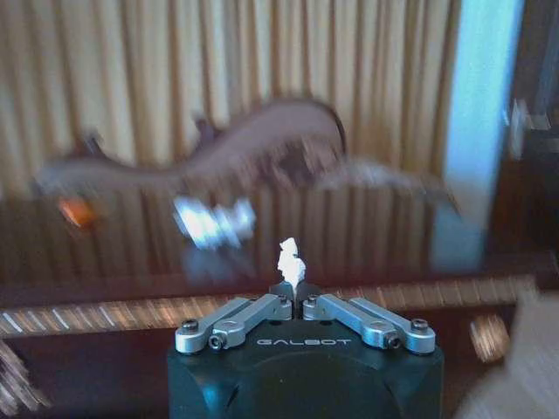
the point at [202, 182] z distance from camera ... 179cm
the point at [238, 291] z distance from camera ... 34cm
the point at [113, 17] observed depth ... 211cm
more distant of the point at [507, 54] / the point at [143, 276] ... the point at [507, 54]
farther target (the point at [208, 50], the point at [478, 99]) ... the point at [208, 50]
